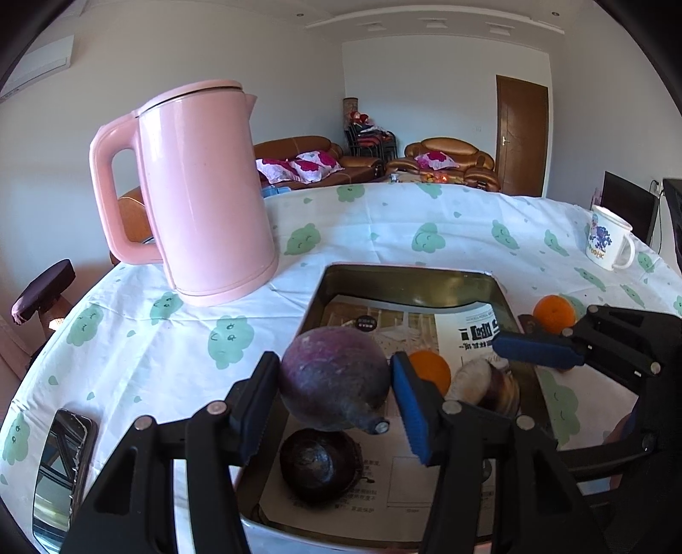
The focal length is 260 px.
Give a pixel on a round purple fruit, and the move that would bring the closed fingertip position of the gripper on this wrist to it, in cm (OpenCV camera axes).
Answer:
[335,379], offset (0.1, -0.2, -3.6)

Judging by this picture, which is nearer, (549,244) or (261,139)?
(549,244)

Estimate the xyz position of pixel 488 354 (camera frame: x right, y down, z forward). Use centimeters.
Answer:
(12.0, 4.9, 17.3)

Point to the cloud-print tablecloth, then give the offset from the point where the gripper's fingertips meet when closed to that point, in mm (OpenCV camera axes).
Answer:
(405, 222), offset (104, -135, 228)

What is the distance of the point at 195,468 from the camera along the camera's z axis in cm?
4.8

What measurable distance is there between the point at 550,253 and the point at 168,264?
54.1 cm

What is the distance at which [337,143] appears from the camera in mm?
3838

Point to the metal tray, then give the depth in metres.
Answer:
[409,277], 0.214 metres

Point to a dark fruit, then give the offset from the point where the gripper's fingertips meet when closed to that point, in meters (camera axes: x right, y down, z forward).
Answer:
(320,465), offset (-0.006, 0.045, -0.030)

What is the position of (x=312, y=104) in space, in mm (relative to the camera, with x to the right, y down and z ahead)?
(-314, -2735, 3082)

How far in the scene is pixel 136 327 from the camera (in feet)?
0.754

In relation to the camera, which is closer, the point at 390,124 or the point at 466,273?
the point at 466,273

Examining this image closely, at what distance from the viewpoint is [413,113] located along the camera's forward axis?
3321 mm

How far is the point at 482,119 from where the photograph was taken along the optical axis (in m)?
2.852

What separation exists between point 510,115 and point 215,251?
4.499 m

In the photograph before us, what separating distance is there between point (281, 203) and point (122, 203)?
3.829 ft

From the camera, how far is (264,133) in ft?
8.522

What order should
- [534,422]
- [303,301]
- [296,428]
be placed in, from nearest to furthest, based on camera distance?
1. [534,422]
2. [296,428]
3. [303,301]

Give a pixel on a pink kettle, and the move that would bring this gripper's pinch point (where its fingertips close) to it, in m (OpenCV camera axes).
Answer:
[205,192], offset (-0.120, -0.128, 0.081)

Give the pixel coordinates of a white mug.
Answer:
(608, 243)

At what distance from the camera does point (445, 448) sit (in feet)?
0.200

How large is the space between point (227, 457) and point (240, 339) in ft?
0.525

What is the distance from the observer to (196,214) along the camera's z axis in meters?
0.217
